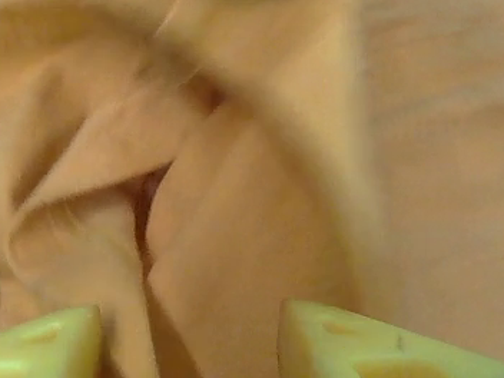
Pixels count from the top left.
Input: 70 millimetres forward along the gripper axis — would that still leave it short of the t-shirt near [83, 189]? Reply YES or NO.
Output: NO
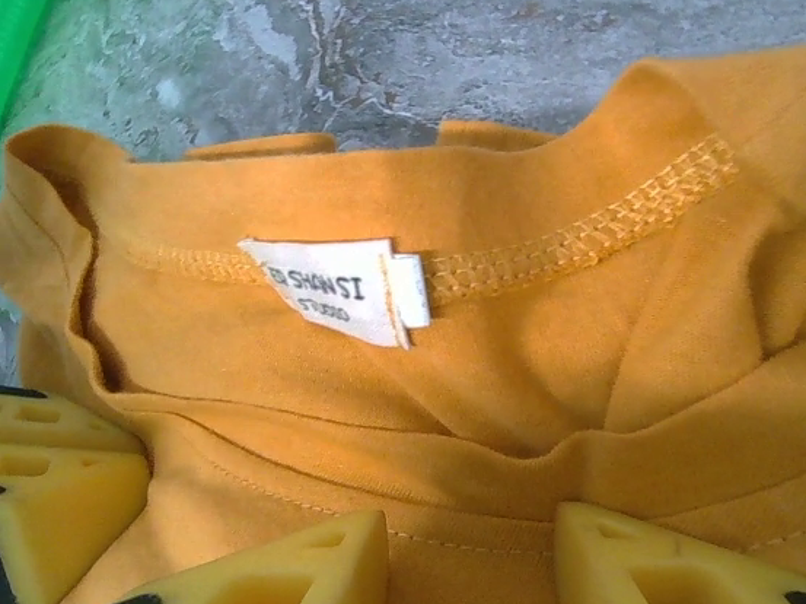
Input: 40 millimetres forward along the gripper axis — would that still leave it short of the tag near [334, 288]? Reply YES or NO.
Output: NO
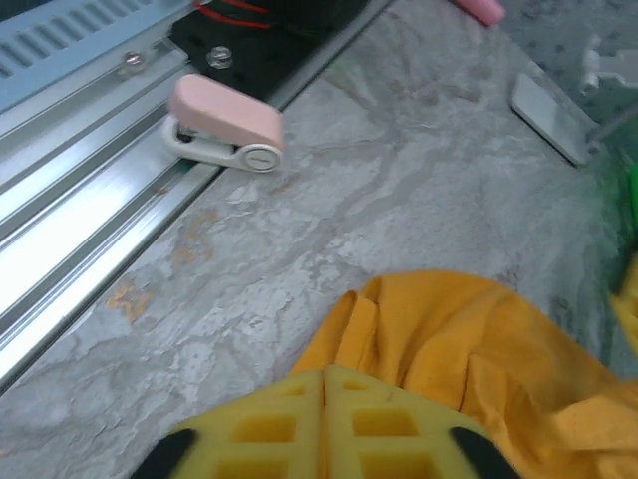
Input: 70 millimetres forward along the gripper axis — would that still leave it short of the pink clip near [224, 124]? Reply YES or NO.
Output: YES
